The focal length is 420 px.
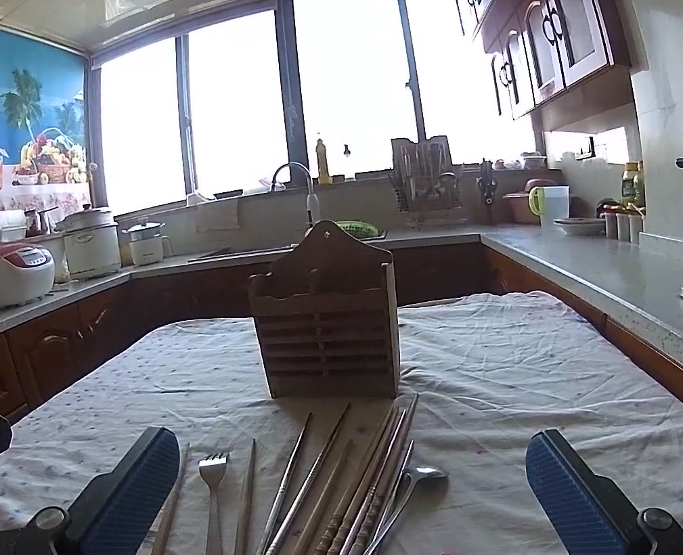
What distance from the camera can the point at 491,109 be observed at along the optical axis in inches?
80.36

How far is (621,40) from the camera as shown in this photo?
75.8 centimetres

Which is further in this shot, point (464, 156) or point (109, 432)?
point (464, 156)

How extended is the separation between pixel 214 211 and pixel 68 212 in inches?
36.17

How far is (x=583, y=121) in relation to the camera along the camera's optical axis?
1.573 m

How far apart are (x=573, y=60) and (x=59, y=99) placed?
2538 mm

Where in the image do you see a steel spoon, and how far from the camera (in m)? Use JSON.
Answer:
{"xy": [376, 549], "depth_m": 0.218}

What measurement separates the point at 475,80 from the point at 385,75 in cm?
50.4

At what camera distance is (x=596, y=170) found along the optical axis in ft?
5.035

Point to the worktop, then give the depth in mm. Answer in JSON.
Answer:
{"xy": [545, 387], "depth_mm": 393}

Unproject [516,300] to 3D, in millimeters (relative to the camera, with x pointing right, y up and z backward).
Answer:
(302, -37, -676)

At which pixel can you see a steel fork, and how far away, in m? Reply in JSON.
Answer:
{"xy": [214, 522], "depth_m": 0.251}

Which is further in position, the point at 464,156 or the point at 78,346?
the point at 464,156

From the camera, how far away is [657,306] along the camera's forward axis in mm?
412

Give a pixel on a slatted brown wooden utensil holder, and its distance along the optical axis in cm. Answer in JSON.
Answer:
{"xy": [328, 340], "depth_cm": 40.4}

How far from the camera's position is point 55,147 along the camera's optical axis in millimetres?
1885

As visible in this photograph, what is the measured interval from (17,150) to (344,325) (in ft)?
7.057

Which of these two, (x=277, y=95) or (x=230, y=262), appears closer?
(x=230, y=262)

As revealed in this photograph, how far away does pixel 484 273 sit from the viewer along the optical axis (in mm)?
1472

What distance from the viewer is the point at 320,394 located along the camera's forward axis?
434 mm

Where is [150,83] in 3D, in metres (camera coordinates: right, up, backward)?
(-1.184, 1.226, -2.201)
